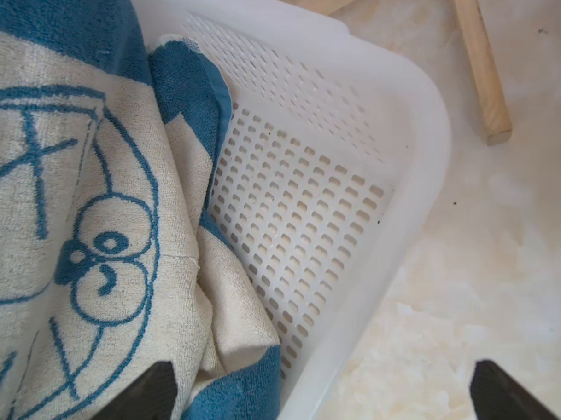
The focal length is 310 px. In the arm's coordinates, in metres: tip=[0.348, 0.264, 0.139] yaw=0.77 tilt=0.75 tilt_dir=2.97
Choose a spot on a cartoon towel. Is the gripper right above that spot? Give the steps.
Cartoon towel: at (76, 276)
Where the gripper would land: (415, 313)
Offset right in the image ≈ -0.171 m
Offset up in the image ≈ 0.023 m
Image right, in the arm's axes = (cos(yaw), sin(yaw)) = (cos(0.77), sin(0.77)) = (0.718, 0.696)
Image up, in the arm's axes = (-sin(yaw), cos(yaw)) = (-0.696, 0.718)
Move = offset right · image right + offset up · image up = -0.171 · (0.718, 0.696) + 0.023 · (-0.696, 0.718) = (-0.139, -0.103) m
New position = tip + move = (0.348, 0.264) + (-0.139, -0.103) = (0.209, 0.161) m
Distance to move = √((-0.139)² + (-0.103)²) = 0.173 m
Lined up (within 0.02 m)? 0.173 ≥ 0.02, so no
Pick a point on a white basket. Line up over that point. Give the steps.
White basket: at (334, 159)
Where the gripper would land: (415, 313)
Offset right in the image ≈ -0.057 m
Offset up in the image ≈ 0.102 m
Image right, in the arm's axes = (cos(yaw), sin(yaw)) = (cos(0.77), sin(0.77)) = (0.718, 0.696)
Image up, in the arm's axes = (-sin(yaw), cos(yaw)) = (-0.696, 0.718)
Move = offset right · image right + offset up · image up = -0.057 · (0.718, 0.696) + 0.102 · (-0.696, 0.718) = (-0.112, 0.034) m
New position = tip + move = (0.348, 0.264) + (-0.112, 0.034) = (0.236, 0.298) m
Distance to move = √((-0.112)² + 0.034²) = 0.117 m
Lined up already (within 0.02 m)? 0.117 ≥ 0.02, so no
